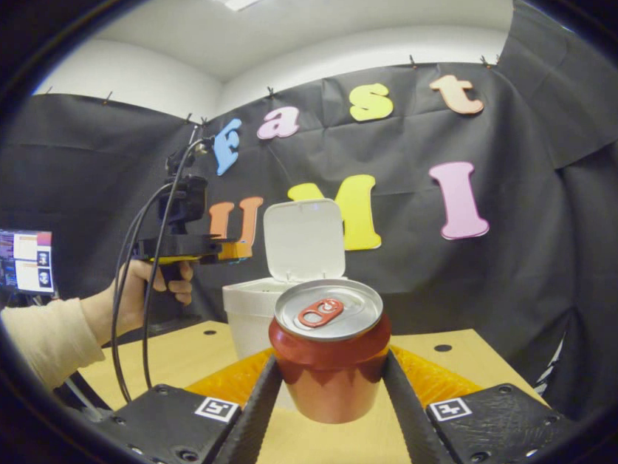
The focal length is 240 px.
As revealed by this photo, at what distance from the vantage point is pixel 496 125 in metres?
0.599

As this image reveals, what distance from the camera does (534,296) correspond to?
49.5 cm

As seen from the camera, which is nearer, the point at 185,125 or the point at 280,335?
the point at 280,335

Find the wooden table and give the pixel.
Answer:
(333, 458)

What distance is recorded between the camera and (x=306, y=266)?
531 mm

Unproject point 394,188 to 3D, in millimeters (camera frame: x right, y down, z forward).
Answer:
(304, -183, 798)

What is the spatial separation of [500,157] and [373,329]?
0.889 metres

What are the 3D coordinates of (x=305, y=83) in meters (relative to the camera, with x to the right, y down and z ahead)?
(-0.051, -0.936, 1.078)

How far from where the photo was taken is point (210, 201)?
1.152 meters

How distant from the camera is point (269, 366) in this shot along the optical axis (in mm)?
107

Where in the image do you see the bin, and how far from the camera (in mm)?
(247, 314), 354 mm

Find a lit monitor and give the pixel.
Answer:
(24, 258)

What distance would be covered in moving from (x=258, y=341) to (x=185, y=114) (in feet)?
5.731

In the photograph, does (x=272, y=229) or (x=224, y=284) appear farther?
(x=224, y=284)

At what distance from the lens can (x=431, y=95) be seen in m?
0.757

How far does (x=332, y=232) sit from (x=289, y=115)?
901mm

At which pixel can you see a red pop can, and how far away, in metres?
(330, 362), 0.089 metres

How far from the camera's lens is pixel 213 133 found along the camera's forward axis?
1.283 meters

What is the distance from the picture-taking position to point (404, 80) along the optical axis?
827mm

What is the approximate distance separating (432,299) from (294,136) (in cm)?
97.3

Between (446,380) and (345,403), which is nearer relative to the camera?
(446,380)
